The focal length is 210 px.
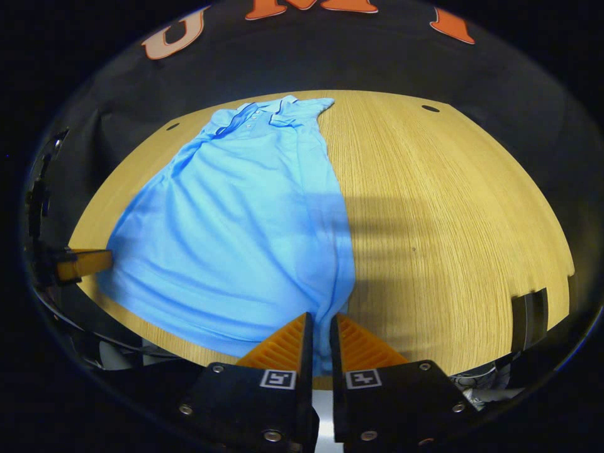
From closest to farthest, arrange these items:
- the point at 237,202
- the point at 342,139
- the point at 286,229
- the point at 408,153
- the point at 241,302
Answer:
the point at 241,302 < the point at 286,229 < the point at 237,202 < the point at 408,153 < the point at 342,139

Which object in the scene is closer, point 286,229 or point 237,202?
point 286,229

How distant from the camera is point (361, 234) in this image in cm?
17.1

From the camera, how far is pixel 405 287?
136 mm

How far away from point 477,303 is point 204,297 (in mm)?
236

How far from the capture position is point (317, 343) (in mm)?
115

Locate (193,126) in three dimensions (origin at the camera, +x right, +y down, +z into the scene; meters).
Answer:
(-0.314, -0.322, 0.445)

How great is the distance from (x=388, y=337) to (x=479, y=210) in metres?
0.190

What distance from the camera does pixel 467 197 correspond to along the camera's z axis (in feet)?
0.583

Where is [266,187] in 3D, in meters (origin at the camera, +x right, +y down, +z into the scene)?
(-0.040, -0.050, 0.219)

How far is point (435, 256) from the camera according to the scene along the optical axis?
0.146 m

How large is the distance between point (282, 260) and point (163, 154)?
16.93 inches

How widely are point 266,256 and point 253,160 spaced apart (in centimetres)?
16.8

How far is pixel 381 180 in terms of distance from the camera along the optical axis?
209 mm

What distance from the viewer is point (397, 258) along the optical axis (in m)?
0.152

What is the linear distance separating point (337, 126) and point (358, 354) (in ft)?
1.153

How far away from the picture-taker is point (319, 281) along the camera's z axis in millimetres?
145

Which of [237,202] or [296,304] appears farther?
[237,202]

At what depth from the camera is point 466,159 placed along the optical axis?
222 millimetres

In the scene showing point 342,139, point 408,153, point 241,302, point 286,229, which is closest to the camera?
point 241,302

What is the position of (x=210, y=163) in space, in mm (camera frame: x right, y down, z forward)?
(-141, -108, 273)

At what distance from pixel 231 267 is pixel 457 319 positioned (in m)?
0.195

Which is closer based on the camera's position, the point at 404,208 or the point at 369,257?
the point at 369,257
